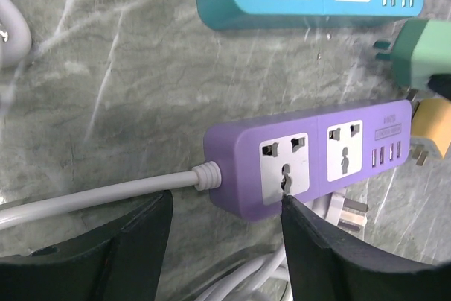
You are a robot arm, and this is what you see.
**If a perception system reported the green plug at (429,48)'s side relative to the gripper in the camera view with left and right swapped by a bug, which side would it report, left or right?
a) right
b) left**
b

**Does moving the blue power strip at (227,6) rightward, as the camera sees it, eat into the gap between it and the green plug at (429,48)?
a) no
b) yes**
b

